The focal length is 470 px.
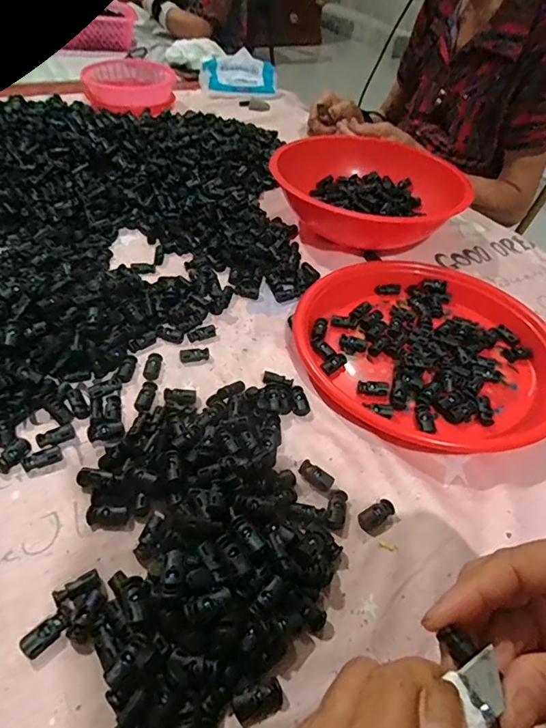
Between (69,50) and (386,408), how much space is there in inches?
47.65

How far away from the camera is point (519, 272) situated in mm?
594

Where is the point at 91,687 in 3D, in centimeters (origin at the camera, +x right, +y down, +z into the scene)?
(-10.0, 17.9, 26.0)

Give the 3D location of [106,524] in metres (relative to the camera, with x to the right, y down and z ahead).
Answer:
(-0.114, 0.110, 0.320)

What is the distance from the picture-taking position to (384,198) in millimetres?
633

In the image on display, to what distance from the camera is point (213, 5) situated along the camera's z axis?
1237 mm

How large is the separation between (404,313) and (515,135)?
0.514m

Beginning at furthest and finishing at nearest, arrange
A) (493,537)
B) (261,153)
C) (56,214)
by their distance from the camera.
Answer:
1. (261,153)
2. (56,214)
3. (493,537)

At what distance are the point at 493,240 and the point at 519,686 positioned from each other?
23.75 inches

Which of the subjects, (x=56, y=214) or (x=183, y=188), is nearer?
(x=56, y=214)

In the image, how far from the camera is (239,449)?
353 millimetres

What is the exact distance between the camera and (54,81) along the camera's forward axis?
98.0 cm

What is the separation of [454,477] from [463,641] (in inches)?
7.63

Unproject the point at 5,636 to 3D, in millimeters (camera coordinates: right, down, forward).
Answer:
(-157, 160, 275)

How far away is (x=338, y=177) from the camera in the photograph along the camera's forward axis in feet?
2.215

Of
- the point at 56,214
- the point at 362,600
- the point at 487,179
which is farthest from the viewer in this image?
the point at 487,179

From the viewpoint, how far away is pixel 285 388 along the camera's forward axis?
413mm

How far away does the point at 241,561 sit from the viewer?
0.940 ft

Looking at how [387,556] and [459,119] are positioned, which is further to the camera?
[459,119]

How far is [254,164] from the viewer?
704 mm

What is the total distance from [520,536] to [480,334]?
0.210 metres

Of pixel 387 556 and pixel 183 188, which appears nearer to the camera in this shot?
pixel 387 556

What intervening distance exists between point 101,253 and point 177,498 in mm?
325
